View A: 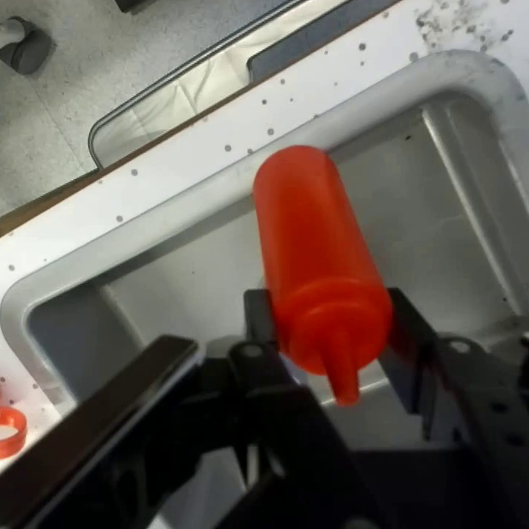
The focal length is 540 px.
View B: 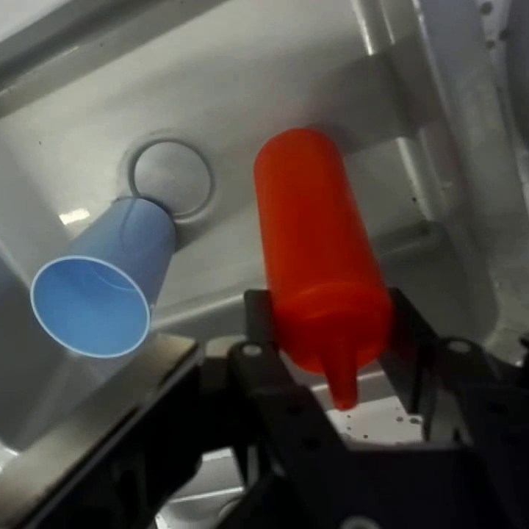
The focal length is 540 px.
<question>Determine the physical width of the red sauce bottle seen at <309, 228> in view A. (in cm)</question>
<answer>That'd be about 3.2 cm.</answer>
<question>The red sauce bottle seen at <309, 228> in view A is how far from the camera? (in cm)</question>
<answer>Its depth is about 16.8 cm.</answer>
